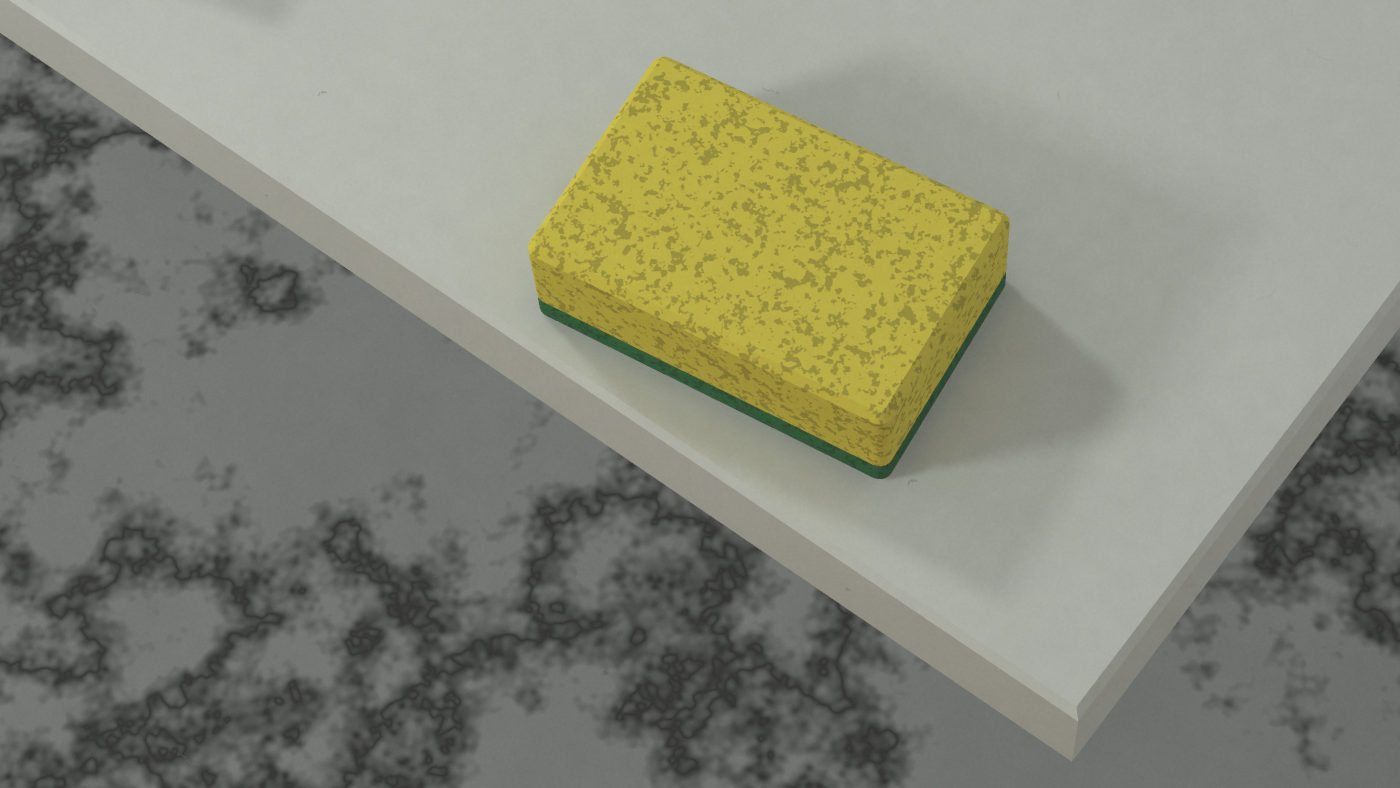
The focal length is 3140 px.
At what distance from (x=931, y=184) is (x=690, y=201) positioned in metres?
0.057

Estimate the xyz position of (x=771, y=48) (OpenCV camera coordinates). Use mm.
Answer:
(18, -88, 796)

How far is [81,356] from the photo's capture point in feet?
5.398

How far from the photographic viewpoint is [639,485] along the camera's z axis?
1594mm

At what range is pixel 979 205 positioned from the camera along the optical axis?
735 millimetres

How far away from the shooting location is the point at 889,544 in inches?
28.82

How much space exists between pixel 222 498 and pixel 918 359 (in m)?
0.934

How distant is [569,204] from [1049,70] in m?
0.133

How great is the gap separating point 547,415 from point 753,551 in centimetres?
13.2

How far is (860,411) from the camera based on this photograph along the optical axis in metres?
0.714

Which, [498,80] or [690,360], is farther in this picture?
[498,80]

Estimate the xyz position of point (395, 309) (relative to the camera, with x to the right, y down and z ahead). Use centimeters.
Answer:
(-16.0, -4.4, 164.8)

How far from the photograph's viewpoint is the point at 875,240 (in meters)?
0.733

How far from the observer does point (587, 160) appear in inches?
29.44

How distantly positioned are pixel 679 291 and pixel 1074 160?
11.4 cm

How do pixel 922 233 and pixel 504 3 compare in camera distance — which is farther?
pixel 504 3

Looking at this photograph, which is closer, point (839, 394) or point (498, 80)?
point (839, 394)

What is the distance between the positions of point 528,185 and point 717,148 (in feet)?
0.194

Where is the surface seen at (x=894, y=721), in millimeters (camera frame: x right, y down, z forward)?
(95, 160, 1529)

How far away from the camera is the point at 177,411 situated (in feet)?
5.339

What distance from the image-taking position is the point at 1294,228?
765mm
